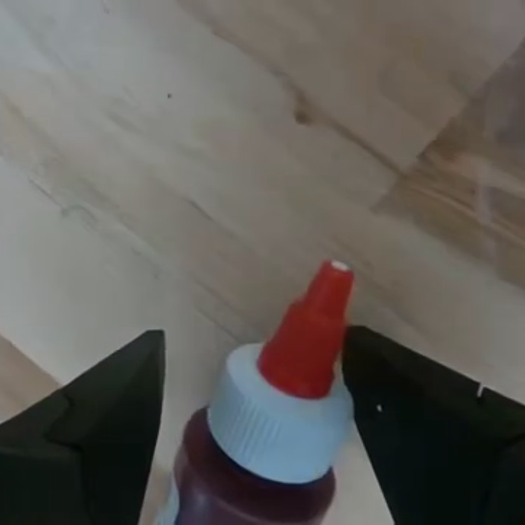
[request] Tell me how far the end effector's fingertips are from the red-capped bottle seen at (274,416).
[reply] 0.02 m
